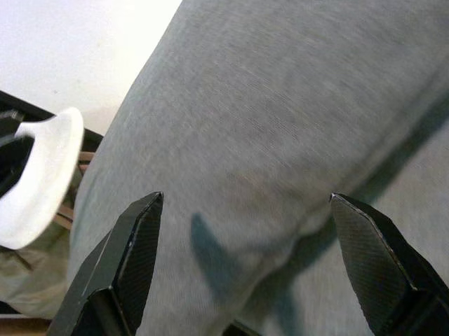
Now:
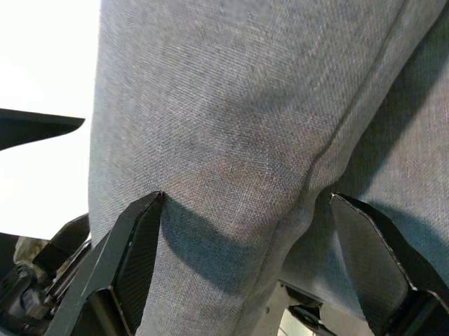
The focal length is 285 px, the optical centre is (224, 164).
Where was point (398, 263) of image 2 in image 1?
on the gripper
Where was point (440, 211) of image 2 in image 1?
hidden
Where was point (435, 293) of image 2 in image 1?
on the gripper
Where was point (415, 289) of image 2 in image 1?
on the gripper
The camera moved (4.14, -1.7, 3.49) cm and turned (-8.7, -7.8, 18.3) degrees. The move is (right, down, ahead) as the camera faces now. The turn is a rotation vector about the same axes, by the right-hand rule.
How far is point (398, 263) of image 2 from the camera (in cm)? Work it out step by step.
Same point in image 1: it moves with the camera, so can't triangulate
Depth by eye ≈ 7.2 cm
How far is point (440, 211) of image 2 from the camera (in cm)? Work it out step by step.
Same point in image 1: hidden, so can't triangulate
Depth by eye ≈ 11.1 cm
